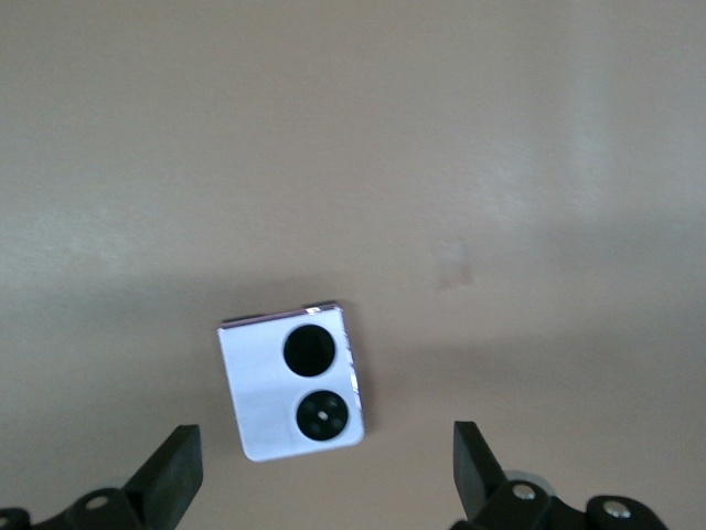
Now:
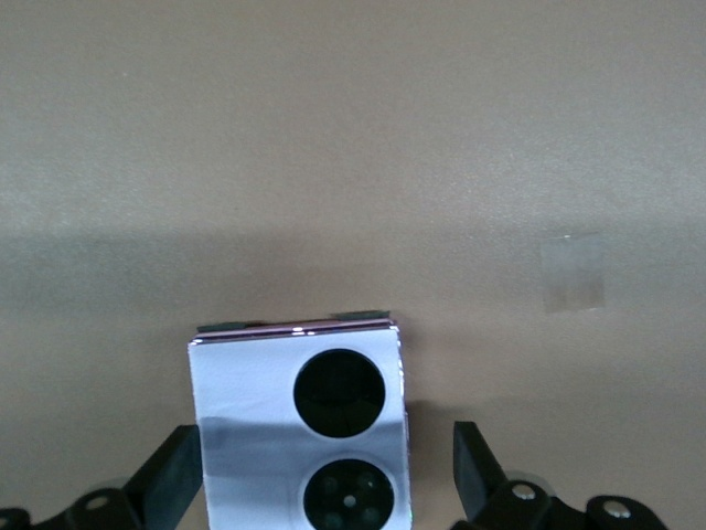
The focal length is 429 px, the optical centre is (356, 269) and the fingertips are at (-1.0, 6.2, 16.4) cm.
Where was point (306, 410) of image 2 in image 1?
[291, 362]
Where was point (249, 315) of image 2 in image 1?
[252, 310]
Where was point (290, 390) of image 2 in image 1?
[280, 351]
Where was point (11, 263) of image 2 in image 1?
[110, 294]
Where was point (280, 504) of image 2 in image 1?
[282, 421]
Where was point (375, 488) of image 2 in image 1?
[337, 406]
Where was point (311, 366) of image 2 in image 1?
[291, 335]
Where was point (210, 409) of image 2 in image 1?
[235, 367]
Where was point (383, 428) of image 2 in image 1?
[338, 370]
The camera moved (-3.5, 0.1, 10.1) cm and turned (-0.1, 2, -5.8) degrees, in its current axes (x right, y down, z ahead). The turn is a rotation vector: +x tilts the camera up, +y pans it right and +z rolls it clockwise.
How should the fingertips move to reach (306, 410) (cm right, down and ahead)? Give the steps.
Match in image 1: (291, 362)
Lens distortion: small
Corrected for the turn = (291, 362) rotated by (0.1, -2, 5.8) degrees = (267, 354)
Shift in y = 354 - 410 = -56 px
Pixels from centre = 354 - 269 = 85 px
Depth = (focal length * move down - pixels from centre * move ahead) / shift = (429 * 0.1 - 85 * 10.1) / (-56) = (42.9 - 858.5) / (-56) = -815.6 / (-56) = 14.6 cm
Right of the camera = (x - centre x) * depth / focal length = (306 - 356) * 14.6 / 429 = -1.7 cm
Down from the camera = (y - centre y) * depth / focal length = (410 - 269) * 14.6 / 429 = 4.8 cm
From the fingertips = (right, down, depth) - fingertips = (-1.7, 4.8, 14.6) - (-1.0, 6.2, 16.4) = (-0.7, -1.4, -1.8) cm
If I closed now, would that point be between the fingertips? maybe
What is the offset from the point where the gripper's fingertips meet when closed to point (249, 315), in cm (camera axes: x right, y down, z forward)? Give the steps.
Match in image 1: (252, 310)
Lens distortion: small, but the point shifts too little to triangulate reliably
Estimated depth: about 16.2 cm
Right of the camera = (x - centre x) * depth / focal length = (249 - 356) * 16.2 / 429 = -4.0 cm
Down from the camera = (y - centre y) * depth / focal length = (315 - 269) * 16.2 / 429 = 1.7 cm
From the fingertips = (right, down, depth) - fingertips = (-4.0, 1.7, 16.2) - (-1.0, 6.2, 16.4) = (-3.0, -4.5, -0.2) cm
If I closed now, would that point be between the fingertips? no
